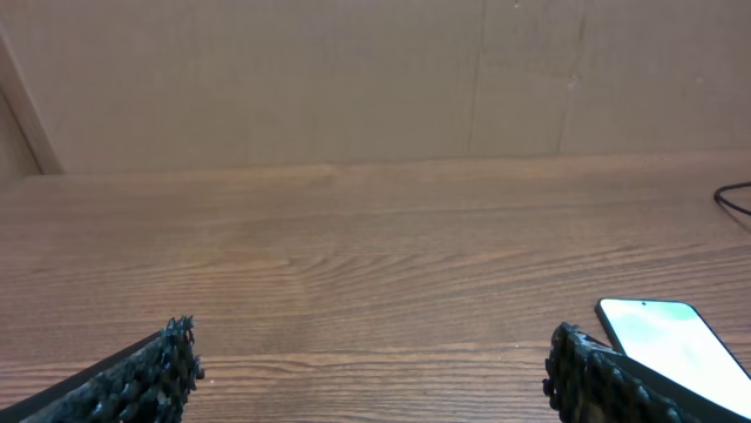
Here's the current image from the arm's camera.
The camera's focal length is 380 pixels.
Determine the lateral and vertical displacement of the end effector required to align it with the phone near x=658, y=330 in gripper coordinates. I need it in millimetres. Move 221 mm to the right and 140 mm down.
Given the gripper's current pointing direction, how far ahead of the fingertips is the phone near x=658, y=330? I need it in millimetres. Estimated 153 mm.
